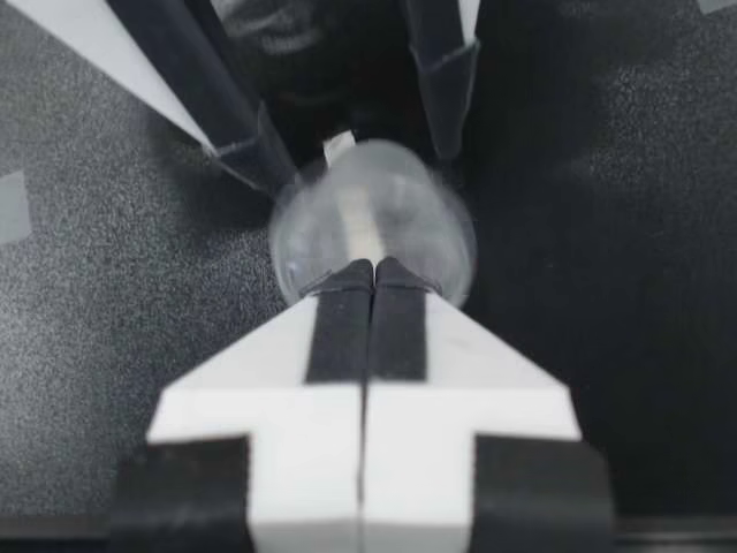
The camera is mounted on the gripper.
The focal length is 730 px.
> how far is it point (x=217, y=330) to point (x=40, y=165)
Measure in cm. Reply in plain English.
I'd say 8.0 cm.
> Tell me the distance from the camera to point (x=217, y=330). Measure in cm. Reply in plain English.
Approximately 21.0 cm.
> If I drew a straight line from point (x=707, y=273) to point (x=390, y=122), how long would it be? Measure in cm. Reply in plain English.
Approximately 9.2 cm.
> distance from point (x=466, y=302) to point (x=614, y=440)? Measure in cm. Reply in plain English.
It comes to 5.0 cm.
> Say the depth of point (x=466, y=302). Measure in cm. Reply in plain English.
About 19.4 cm.
> please estimate depth for point (x=40, y=165)
Measure in cm. Reply in plain English.
23.0 cm from the camera.
> Where along the depth axis is point (x=390, y=122), counting from the camera? Measure in cm. Reply in plain English.
I'd estimate 20.7 cm.
> Camera-to-point (x=614, y=440) range? Measure in cm. Reply in plain English.
18.2 cm or so.
